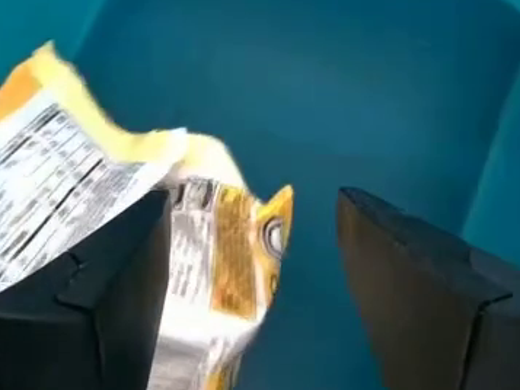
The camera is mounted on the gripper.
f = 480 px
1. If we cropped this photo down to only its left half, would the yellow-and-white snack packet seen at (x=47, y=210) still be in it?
yes
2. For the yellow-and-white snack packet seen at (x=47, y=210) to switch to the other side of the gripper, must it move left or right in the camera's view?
right
